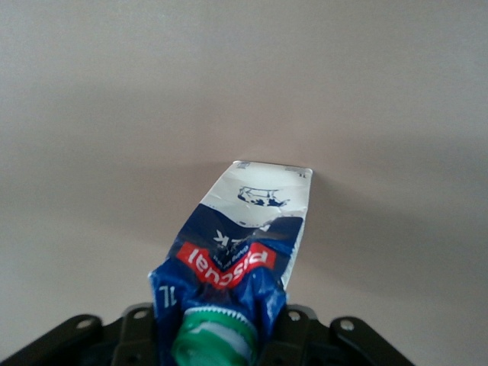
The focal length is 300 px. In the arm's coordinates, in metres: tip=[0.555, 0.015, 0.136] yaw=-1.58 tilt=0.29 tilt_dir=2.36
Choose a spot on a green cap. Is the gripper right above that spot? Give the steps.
Green cap: at (214, 337)
Where the gripper would land: (262, 200)
Offset right in the image ≈ 0.011 m, after correcting for the viewing angle (in raw pixels, the point is left of the landing spot)
Offset up in the image ≈ 0.025 m, after correcting for the viewing angle (in raw pixels, the point is below the landing spot)
Image right, in the arm's axes = (cos(yaw), sin(yaw)) = (cos(-1.58), sin(-1.58)) = (-0.009, -1.000)
Image up, in the arm's axes = (-sin(yaw), cos(yaw)) = (1.000, -0.009)
Move = offset right × image right + offset up × image up = 0.011 × (-0.009, -1.000) + 0.025 × (1.000, -0.009) = (0.025, -0.011) m
Goal = tip + move = (0.555, 0.015) + (0.025, -0.011) = (0.580, 0.004) m
Distance to move = √(0.025² + (-0.011)²) = 0.027 m
Lined up (within 0.02 m)? 0.027 ≥ 0.02, so no
